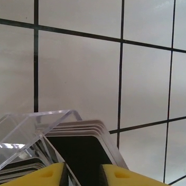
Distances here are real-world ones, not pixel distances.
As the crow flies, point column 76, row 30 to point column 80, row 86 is 2 in.
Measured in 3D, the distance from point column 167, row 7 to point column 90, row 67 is 6 in.
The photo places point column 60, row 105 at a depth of 7 in.
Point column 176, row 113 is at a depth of 12 in.
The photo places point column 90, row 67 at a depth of 8 in.
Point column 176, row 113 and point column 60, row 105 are 8 in apart.
